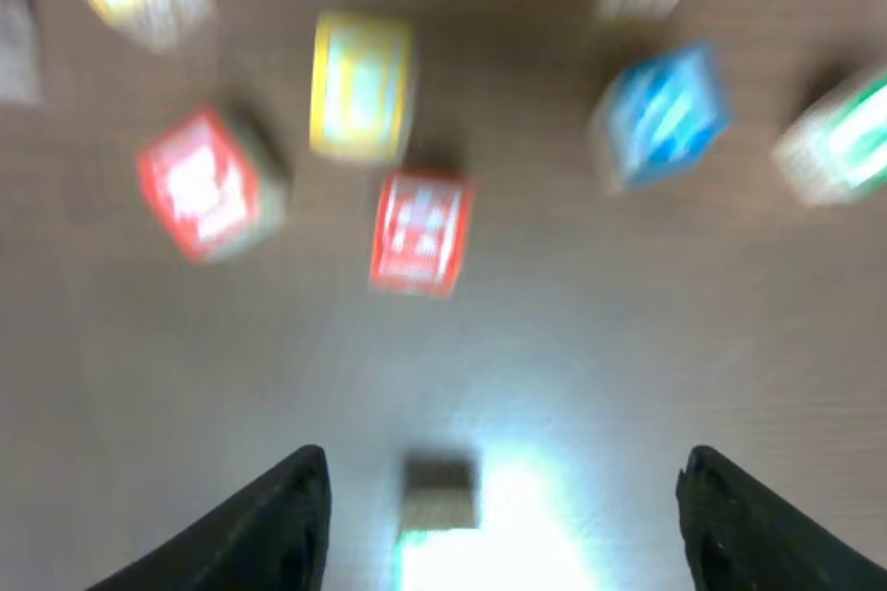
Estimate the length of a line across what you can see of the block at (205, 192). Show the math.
Actual size ~ 4.4 cm
Opposite edges: (162, 223), (265, 151)
Apparent size = sqrt((265 - 162)**2 + (223 - 151)**2) = 126 px
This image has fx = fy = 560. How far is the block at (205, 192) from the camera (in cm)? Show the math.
Distance = focal length * actual size / apparent size = 560 * 4.4 / 126 = 19.6 cm
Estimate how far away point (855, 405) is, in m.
0.230
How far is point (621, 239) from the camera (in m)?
0.218
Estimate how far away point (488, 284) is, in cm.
21.8
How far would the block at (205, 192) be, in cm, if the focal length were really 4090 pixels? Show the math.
Distance = focal length * actual size / apparent size = 4090 * 4.4 / 126 = 142.8 cm
